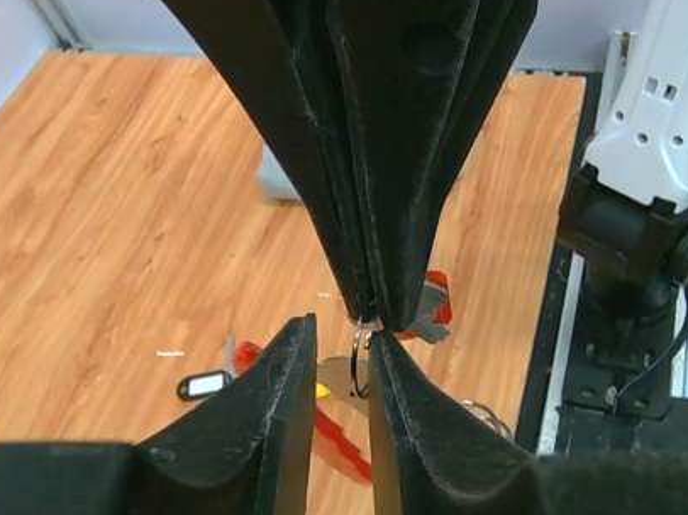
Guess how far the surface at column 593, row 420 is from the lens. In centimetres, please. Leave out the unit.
46.7
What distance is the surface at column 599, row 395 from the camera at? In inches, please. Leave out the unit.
18.6
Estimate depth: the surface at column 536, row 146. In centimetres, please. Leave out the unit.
62.2
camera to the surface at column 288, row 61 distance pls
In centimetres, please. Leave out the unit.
9.6
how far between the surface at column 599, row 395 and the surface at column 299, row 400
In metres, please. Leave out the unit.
0.420
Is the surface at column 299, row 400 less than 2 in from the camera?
No
